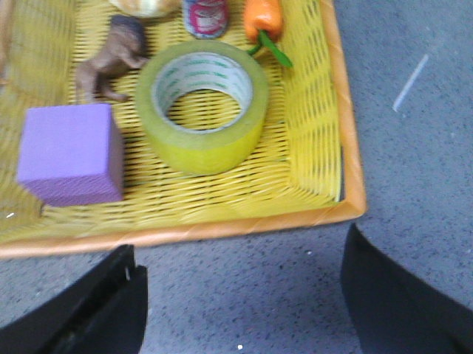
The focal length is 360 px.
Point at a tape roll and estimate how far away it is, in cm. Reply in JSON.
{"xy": [189, 66], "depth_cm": 32.8}
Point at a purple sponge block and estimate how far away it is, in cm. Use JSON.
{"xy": [71, 149], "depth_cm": 26.4}
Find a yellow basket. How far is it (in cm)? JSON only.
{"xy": [290, 184], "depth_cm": 31.8}
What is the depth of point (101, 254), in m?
0.30
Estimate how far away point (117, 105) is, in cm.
35.5
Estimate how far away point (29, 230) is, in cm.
27.1
